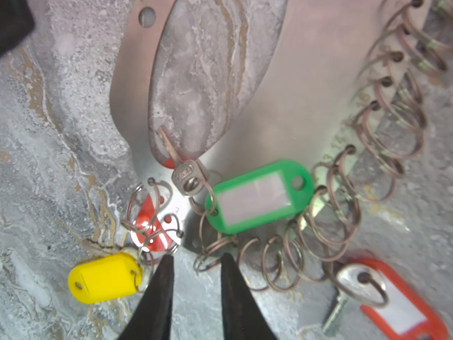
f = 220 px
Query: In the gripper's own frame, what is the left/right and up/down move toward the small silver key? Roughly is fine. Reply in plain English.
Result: Needs 2 millimetres to the left and 25 millimetres up to point at the small silver key.
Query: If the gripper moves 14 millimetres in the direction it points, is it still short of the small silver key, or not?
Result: yep
